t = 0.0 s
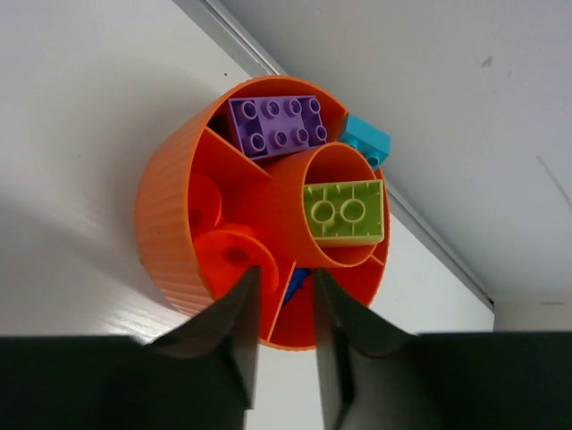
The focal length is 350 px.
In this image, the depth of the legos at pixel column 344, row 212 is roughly 0.189m.
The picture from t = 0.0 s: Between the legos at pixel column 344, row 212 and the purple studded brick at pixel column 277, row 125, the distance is 0.059m.
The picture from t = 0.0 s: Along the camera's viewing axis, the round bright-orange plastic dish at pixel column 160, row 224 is 0.164m out.
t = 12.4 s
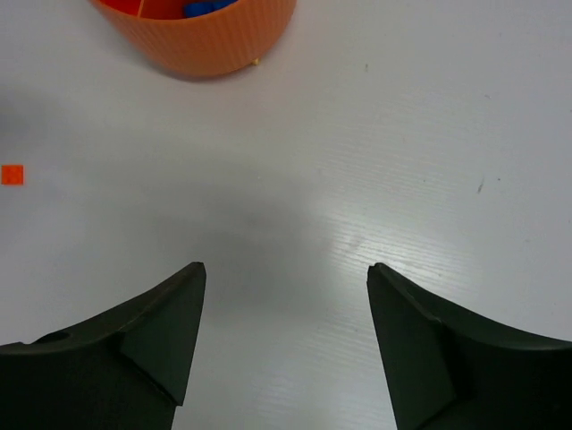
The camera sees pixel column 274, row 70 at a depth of 0.286m.
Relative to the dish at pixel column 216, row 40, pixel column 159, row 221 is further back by 0.070m.
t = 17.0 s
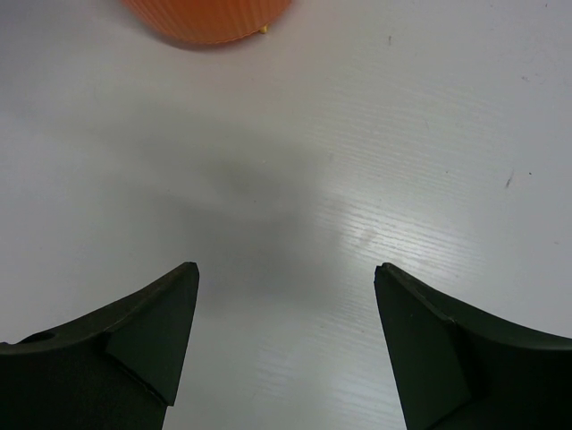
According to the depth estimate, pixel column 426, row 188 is 0.255m from the camera.
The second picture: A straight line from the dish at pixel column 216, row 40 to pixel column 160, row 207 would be 0.135m long.
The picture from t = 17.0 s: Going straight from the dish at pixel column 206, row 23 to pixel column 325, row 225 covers 0.150m.
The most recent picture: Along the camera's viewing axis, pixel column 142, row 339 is 0.092m out.
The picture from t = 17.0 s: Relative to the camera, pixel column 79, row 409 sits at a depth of 0.065m.
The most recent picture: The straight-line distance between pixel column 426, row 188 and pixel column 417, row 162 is 0.020m.
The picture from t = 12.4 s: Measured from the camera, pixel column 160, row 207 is 0.283m away.
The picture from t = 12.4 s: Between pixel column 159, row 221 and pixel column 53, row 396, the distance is 0.240m.
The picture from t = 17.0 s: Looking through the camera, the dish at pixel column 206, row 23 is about 0.199m away.
